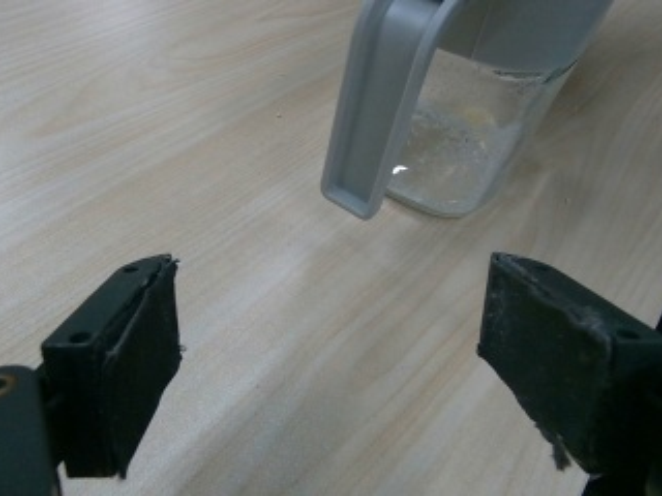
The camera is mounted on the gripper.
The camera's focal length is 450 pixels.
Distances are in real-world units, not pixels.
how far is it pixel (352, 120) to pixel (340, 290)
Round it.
6 centimeters.
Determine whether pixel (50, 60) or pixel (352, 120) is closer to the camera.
Pixel (352, 120).
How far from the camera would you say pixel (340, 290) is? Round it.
16 centimeters.
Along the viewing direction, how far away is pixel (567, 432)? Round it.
8 centimeters.
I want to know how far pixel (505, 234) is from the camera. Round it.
19 centimeters.
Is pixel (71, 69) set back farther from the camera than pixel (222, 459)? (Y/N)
Y.
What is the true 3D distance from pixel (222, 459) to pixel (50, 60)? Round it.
23 centimeters.
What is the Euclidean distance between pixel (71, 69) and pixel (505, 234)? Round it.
23 centimeters.
